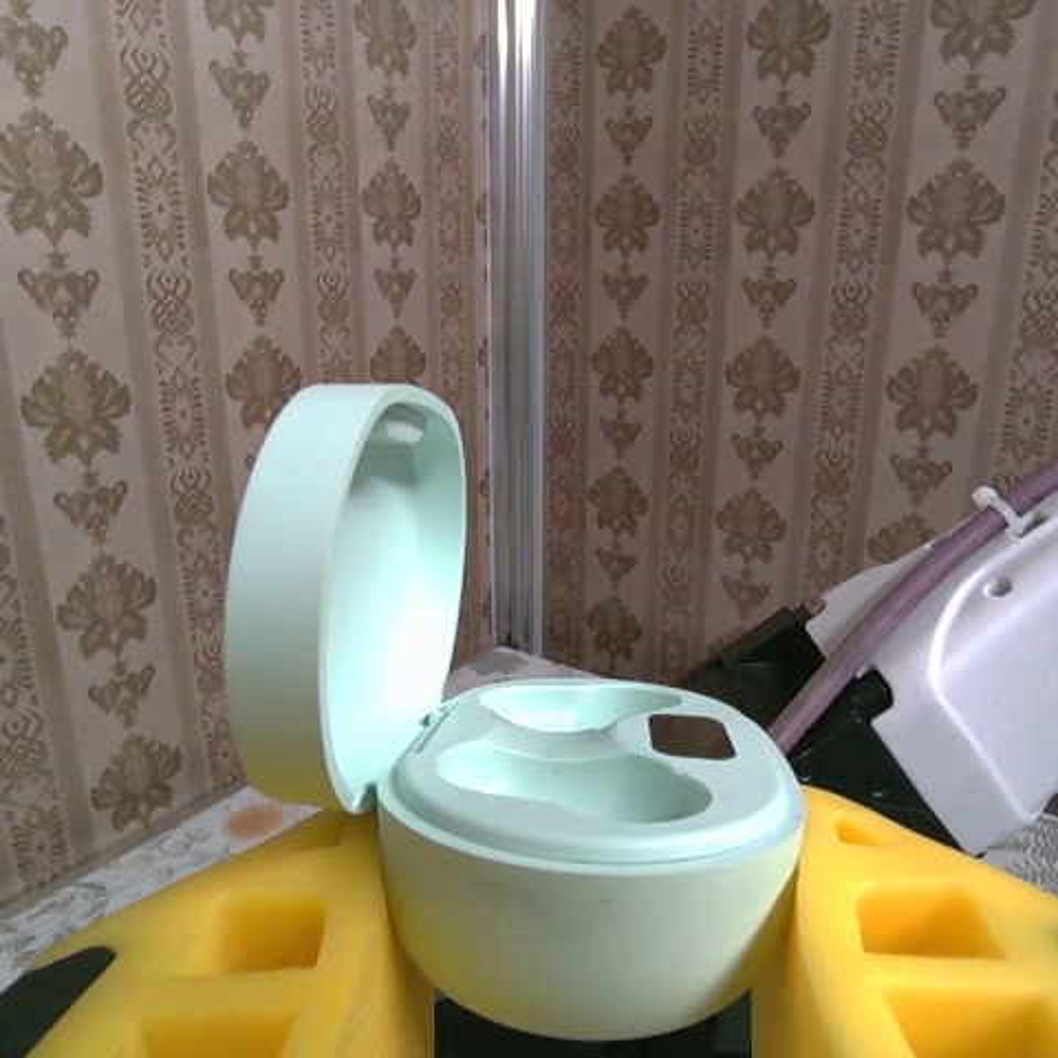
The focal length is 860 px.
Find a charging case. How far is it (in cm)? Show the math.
Position in the image: (591, 836)
Endpoints: (244, 495), (736, 997)
Size in the image = √((736 - 244)² + (997 - 495)²) = 703 px
Physical size ≈ 5.5 cm
Depth = focal length × physical size / size in the image = 860 × 5.5 / 703 = 6.7 cm
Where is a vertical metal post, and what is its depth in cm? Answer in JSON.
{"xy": [516, 87], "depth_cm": 79.4}
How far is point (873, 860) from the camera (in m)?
0.07
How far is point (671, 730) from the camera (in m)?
0.09
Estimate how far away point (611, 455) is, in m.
0.85
